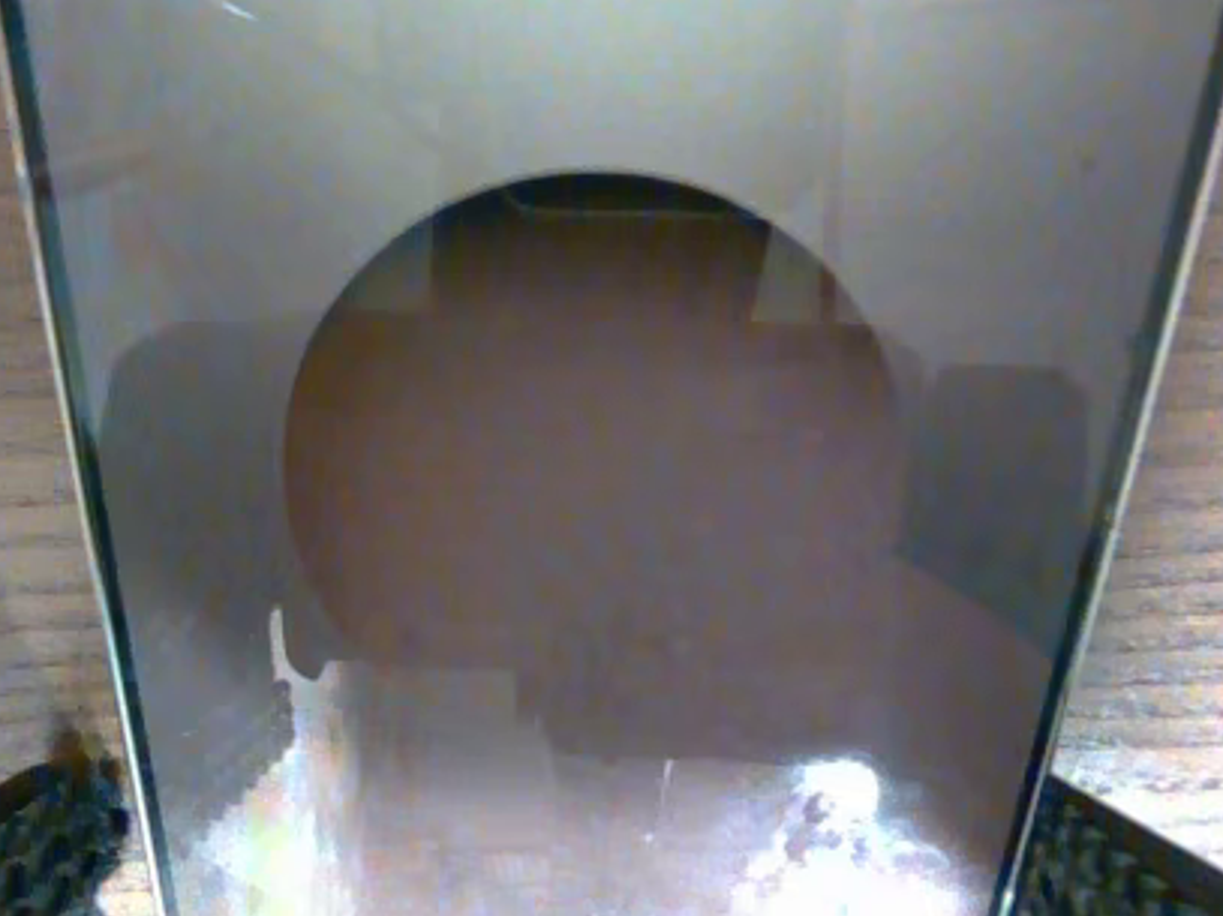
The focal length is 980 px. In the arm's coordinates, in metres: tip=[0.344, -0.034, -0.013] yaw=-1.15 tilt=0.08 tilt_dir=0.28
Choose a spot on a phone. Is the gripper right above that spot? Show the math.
Phone: at (611, 265)
Going straight down, the gripper lands at: (533, 823)
Error right in the image ≈ 0.005 m
Error up in the image ≈ 0.056 m
Image right, in the arm's axes = (cos(yaw), sin(yaw)) = (cos(-1.15), sin(-1.15)) = (0.408, -0.913)
Image up, in the arm's axes = (-sin(yaw), cos(yaw)) = (0.913, 0.408)
Move = error right × image right + error up × image up = 0.005 × (0.408, -0.913) + 0.056 × (0.913, 0.408) = (0.053, 0.018) m
Goal = tip + move = (0.344, -0.034) + (0.053, 0.018) = (0.397, -0.016) m
Length of the move = √(0.053² + 0.018²) = 0.056 m
Lined up (within 0.02 m)? 0.056 ≥ 0.02, so no
